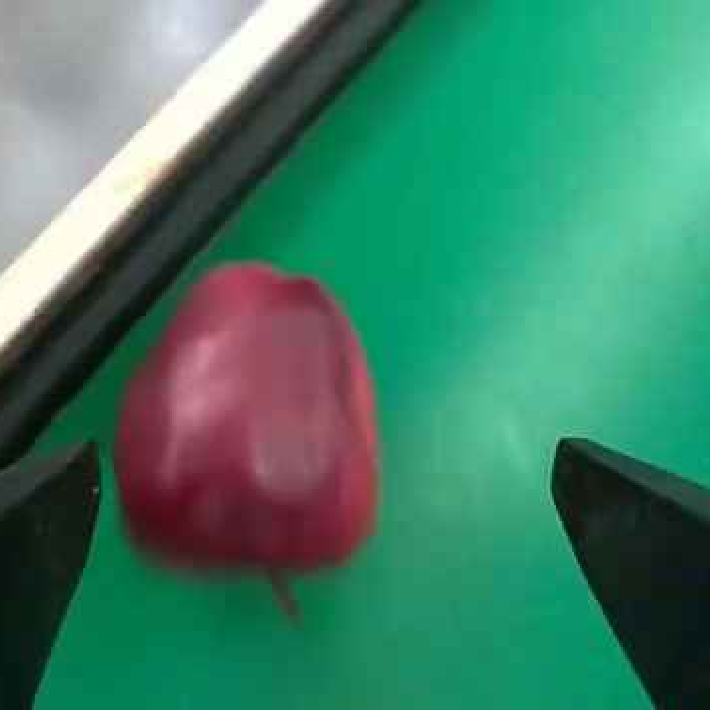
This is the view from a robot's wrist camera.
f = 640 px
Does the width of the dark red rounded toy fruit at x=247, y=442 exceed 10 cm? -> No
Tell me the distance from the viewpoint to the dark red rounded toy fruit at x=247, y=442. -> 128 mm.
